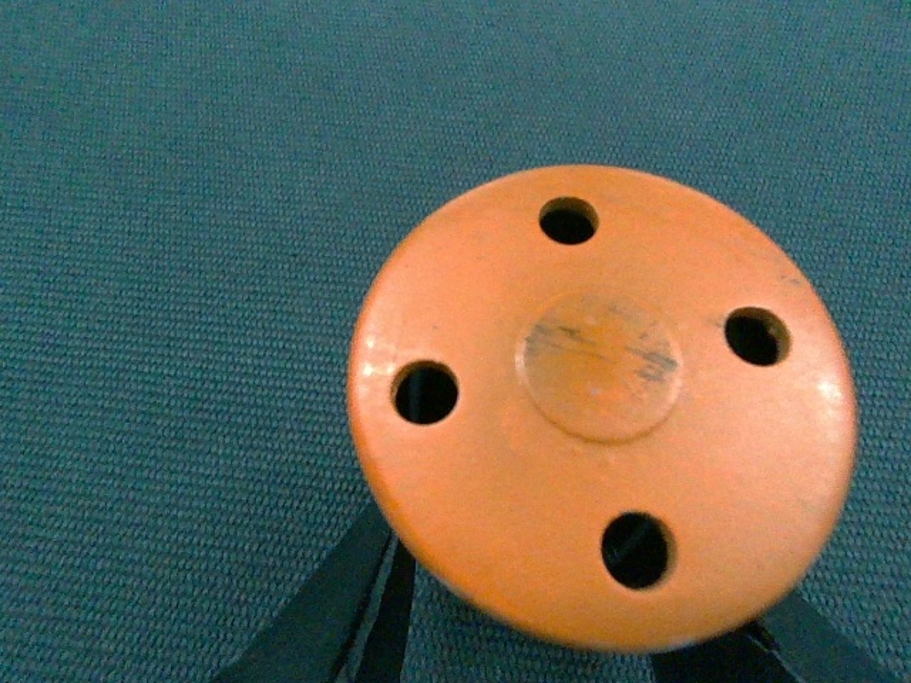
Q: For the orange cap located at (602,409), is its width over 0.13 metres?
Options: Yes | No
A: No
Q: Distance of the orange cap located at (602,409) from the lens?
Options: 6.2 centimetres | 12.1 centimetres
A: 6.2 centimetres
